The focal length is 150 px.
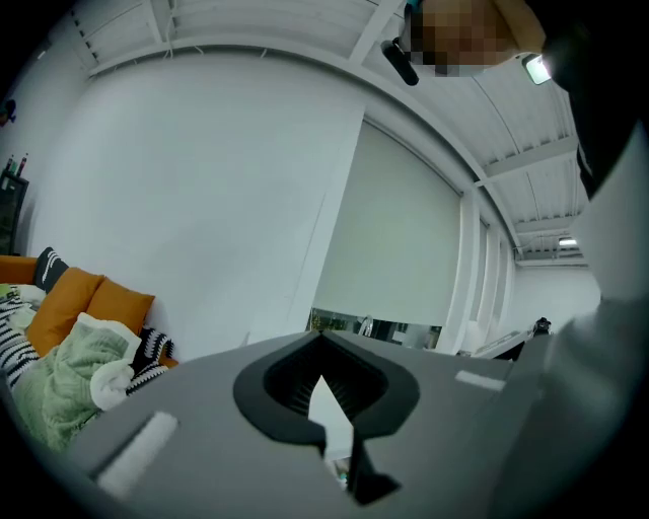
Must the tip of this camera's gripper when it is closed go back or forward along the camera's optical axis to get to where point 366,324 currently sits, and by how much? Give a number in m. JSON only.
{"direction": "forward", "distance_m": 0.543}

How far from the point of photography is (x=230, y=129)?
0.606 meters

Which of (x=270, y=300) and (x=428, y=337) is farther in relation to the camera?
(x=428, y=337)

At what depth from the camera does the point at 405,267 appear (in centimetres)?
108.9

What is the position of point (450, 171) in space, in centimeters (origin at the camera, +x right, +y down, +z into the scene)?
(147.6, -95.6, 128.8)

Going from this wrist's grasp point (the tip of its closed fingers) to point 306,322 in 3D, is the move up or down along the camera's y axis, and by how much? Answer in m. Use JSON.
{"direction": "down", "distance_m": 0.263}

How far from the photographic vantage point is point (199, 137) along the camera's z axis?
0.556 m

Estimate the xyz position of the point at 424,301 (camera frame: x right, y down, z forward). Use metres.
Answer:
(0.914, 0.402, 1.164)

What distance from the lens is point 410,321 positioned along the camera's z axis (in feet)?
3.627

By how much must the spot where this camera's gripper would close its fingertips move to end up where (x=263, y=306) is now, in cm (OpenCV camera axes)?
(-26.0, 17.1, 52.3)

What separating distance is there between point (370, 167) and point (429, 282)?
3.594 ft

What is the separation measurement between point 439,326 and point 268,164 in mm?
2143

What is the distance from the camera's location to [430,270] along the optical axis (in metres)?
1.196

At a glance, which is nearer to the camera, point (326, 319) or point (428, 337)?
point (326, 319)

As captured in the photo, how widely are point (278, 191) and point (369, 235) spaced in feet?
2.108

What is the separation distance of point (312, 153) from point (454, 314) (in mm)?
1965

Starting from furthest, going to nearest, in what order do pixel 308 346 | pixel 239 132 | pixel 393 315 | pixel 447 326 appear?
pixel 447 326, pixel 393 315, pixel 239 132, pixel 308 346

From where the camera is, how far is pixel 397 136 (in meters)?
1.130

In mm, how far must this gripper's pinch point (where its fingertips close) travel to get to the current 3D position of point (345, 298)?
858

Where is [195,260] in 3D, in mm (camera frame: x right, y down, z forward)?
(-544, 18, 556)

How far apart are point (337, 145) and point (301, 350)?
100.0 centimetres

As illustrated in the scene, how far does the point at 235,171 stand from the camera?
2.023ft

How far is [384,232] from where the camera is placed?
1.038 m

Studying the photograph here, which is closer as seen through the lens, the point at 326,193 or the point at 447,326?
the point at 326,193

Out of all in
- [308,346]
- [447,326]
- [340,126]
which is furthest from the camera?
[447,326]

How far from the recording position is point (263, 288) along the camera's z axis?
2.089 ft

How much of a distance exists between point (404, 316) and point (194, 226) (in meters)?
1.467
